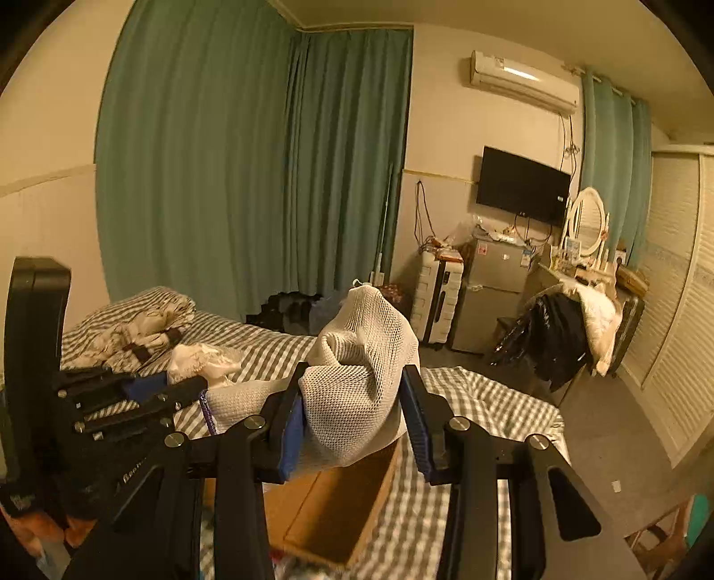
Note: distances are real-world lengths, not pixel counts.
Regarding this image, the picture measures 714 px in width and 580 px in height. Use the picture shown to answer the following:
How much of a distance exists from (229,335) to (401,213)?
1.683 metres

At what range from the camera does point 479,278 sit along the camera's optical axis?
160.9cm

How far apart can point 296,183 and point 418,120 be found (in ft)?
3.534

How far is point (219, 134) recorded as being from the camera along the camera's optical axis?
3.836ft

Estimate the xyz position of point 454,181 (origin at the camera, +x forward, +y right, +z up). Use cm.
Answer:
(177.3, 70.7, 85.5)

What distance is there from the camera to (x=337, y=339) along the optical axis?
0.121 m

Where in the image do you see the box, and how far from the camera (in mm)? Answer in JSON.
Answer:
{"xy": [330, 513], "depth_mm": 290}

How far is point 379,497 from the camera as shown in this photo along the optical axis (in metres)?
0.235

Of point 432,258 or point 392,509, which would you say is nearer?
point 392,509

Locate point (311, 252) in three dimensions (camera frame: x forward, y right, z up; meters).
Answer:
(2.259, -0.378, 0.392)

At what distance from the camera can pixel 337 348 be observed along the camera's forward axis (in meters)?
0.120

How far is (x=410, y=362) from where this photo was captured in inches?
4.67

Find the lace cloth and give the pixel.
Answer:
(201, 362)

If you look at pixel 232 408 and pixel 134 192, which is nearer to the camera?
pixel 232 408

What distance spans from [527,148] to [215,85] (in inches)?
81.81

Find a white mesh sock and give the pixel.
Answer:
(357,379)

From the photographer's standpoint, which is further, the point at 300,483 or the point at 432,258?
the point at 432,258

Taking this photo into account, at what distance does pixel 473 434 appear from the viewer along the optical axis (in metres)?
0.067

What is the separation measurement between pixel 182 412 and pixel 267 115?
192.8 centimetres

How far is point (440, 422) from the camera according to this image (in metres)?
0.077
